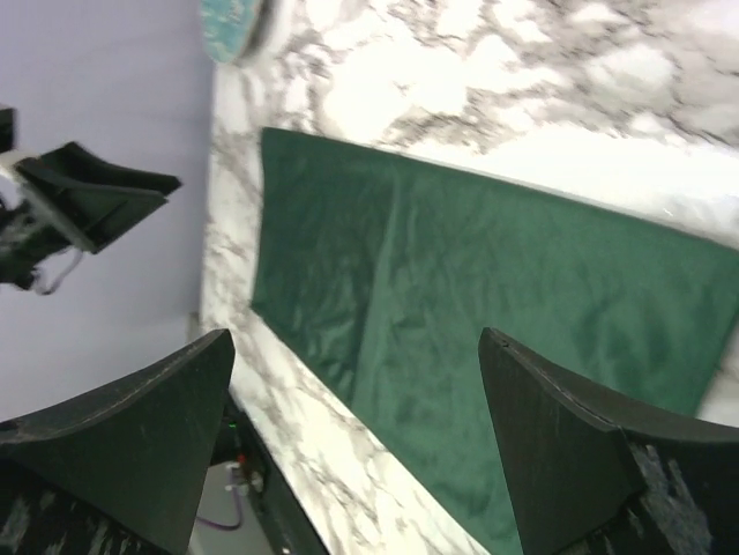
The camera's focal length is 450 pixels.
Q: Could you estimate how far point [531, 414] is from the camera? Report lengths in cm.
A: About 10.3 centimeters.
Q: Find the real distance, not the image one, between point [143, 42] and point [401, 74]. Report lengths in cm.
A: It's about 47.5 centimeters.
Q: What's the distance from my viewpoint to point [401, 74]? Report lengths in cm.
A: 34.6 centimeters.
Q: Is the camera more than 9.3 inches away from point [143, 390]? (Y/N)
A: N
